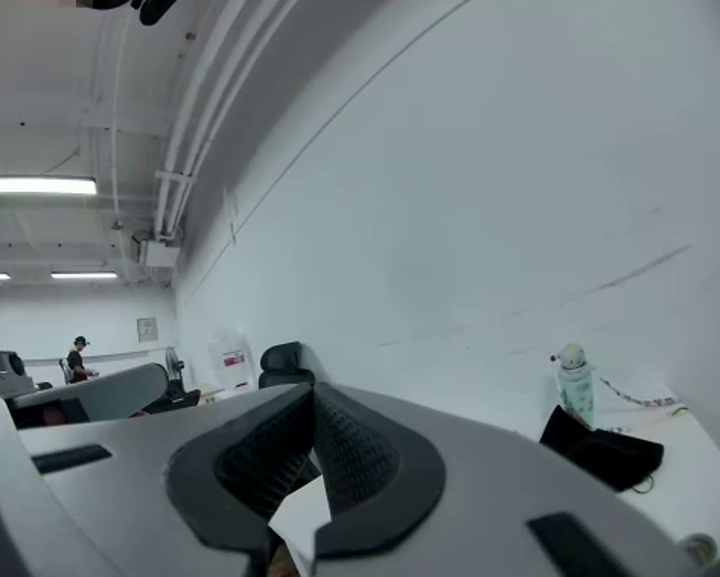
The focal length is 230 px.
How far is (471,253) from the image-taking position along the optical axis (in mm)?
714

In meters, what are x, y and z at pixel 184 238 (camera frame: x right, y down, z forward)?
(-3.301, -0.939, 3.491)

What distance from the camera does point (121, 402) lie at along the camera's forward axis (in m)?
0.080

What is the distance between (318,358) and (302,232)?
707 millimetres

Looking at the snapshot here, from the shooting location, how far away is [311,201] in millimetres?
1172

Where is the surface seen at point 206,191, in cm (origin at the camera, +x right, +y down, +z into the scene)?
(-206.7, -134.2, 251.2)

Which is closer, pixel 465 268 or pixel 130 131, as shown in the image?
pixel 465 268

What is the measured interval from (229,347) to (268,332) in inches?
19.22

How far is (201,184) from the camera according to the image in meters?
2.725

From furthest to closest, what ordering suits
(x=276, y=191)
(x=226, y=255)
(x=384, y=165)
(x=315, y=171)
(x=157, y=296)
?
(x=157, y=296)
(x=226, y=255)
(x=276, y=191)
(x=315, y=171)
(x=384, y=165)

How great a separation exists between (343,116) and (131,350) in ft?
21.813

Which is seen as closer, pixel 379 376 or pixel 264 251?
pixel 379 376

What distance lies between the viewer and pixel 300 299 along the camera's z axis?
50.26 inches

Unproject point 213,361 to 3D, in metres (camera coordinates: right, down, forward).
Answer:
(-1.198, 0.645, 1.641)

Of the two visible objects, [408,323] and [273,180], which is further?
[273,180]

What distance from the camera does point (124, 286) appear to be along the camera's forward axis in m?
3.990

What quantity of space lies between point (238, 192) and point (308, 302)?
139.4 cm

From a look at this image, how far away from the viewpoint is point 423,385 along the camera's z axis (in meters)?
0.834

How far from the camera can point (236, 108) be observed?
186.4 centimetres

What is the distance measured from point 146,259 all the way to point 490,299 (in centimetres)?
479.9

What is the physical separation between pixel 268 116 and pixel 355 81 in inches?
36.50

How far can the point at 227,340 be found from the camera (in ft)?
5.616

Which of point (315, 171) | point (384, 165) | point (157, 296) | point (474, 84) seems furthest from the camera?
point (157, 296)
